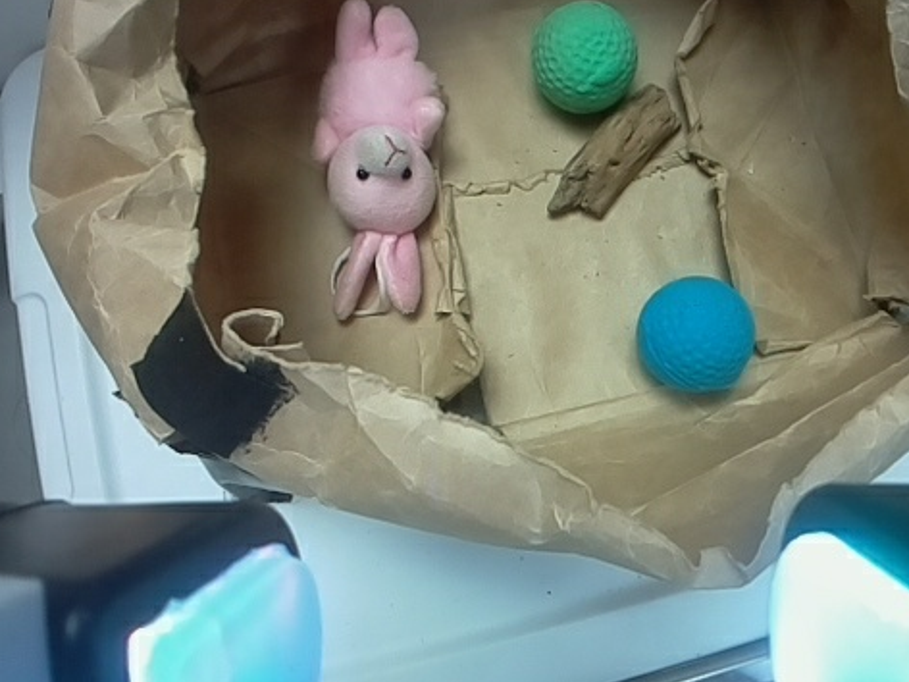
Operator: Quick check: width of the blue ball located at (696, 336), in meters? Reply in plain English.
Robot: A grasp on the blue ball located at (696, 336) requires a jaw opening of about 0.039 m.
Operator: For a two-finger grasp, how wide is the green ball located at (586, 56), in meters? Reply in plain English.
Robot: The green ball located at (586, 56) is approximately 0.039 m in width.
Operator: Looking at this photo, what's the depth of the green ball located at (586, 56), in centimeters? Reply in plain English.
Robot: From where the picture was taken, the green ball located at (586, 56) is about 22.3 cm away.
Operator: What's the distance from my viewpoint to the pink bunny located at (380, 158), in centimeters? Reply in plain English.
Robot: In this image, the depth of the pink bunny located at (380, 158) is roughly 20.8 cm.
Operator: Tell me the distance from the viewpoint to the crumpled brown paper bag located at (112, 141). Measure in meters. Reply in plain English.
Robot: Relative to the camera, the crumpled brown paper bag located at (112, 141) sits at a depth of 0.142 m.
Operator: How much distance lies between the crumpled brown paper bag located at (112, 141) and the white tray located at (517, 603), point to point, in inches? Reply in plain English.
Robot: The vector from the crumpled brown paper bag located at (112, 141) to the white tray located at (517, 603) has a length of 7.5 in.
